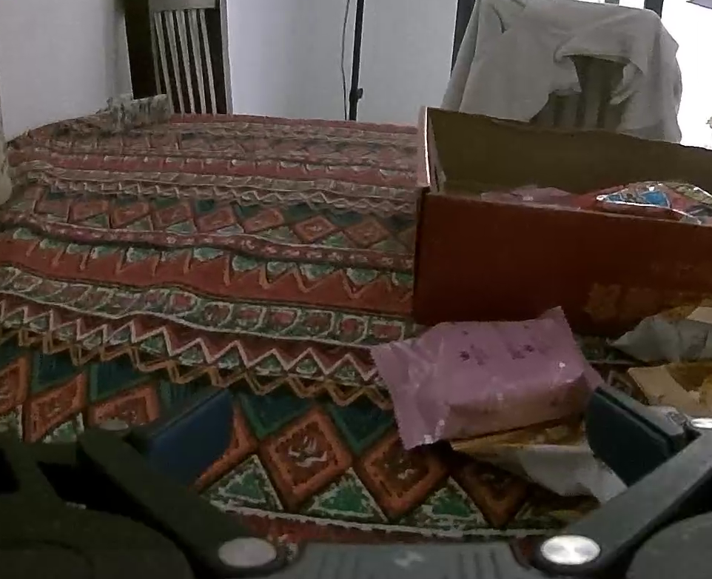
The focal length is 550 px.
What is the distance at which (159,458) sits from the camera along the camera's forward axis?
99mm

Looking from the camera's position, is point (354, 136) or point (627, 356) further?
point (354, 136)

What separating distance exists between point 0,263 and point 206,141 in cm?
32.4

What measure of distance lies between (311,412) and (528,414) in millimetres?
85

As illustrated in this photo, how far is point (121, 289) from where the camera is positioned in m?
0.295

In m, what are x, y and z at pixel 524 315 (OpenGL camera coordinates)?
(0.084, -0.013, -0.269)

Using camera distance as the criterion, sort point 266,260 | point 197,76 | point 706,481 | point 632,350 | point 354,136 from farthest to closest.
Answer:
point 197,76
point 354,136
point 266,260
point 632,350
point 706,481

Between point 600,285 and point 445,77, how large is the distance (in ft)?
5.835

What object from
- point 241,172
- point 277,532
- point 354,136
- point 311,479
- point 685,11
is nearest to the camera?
point 277,532

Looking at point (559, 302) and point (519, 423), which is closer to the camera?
point (519, 423)

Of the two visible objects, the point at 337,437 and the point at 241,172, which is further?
the point at 241,172

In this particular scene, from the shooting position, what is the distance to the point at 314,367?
24.5cm

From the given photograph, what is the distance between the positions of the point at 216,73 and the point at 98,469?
3.789 feet

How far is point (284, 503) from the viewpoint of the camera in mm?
178

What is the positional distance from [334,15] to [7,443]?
1.921m

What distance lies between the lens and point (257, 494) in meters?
0.180

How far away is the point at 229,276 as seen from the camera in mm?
316

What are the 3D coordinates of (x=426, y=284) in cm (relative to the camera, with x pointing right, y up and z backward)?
(3.4, 0.2, -26.7)

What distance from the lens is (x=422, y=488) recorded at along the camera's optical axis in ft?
0.612

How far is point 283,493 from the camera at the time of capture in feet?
0.597

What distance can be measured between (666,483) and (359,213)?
0.354 meters

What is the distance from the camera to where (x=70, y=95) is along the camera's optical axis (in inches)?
26.48

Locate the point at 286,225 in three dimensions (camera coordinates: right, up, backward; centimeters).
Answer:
(-4.9, 4.4, -38.5)
